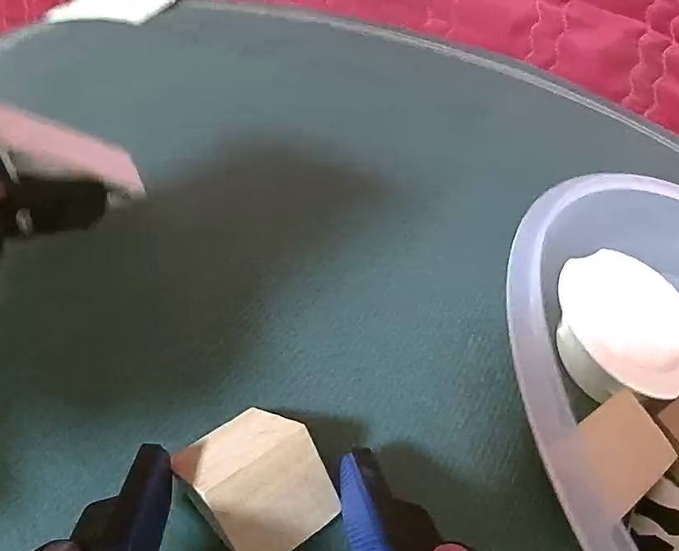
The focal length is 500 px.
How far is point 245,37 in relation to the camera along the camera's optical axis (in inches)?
14.83

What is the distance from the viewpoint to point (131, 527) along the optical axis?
7.6 centimetres

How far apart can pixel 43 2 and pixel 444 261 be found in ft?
2.332

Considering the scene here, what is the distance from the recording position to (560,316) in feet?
0.513

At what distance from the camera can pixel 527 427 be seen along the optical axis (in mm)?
149

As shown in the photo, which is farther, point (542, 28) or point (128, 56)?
point (542, 28)

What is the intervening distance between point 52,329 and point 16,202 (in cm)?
5.8

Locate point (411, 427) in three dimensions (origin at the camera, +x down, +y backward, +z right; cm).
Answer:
(4.4, -14.4, 2.2)

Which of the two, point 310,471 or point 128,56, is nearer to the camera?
point 310,471

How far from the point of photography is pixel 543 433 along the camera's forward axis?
109 millimetres

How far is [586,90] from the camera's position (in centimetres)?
39.0

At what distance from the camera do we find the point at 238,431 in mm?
118

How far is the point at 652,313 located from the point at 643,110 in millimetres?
328

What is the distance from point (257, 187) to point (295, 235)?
1.48 inches

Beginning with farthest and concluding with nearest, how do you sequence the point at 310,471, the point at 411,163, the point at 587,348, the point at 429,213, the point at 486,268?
1. the point at 411,163
2. the point at 429,213
3. the point at 486,268
4. the point at 587,348
5. the point at 310,471

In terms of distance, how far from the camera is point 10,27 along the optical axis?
624mm

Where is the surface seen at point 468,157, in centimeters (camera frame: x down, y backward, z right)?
(-6.4, -26.3, 7.1)

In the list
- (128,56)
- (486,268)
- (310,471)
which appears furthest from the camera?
(128,56)

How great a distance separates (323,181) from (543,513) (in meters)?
0.166

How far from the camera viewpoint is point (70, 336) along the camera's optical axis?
0.152 meters

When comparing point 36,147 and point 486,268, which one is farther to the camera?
point 486,268

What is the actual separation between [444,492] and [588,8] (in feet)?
1.381

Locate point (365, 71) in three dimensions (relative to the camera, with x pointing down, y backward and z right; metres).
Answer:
(-0.144, -0.337, 0.023)
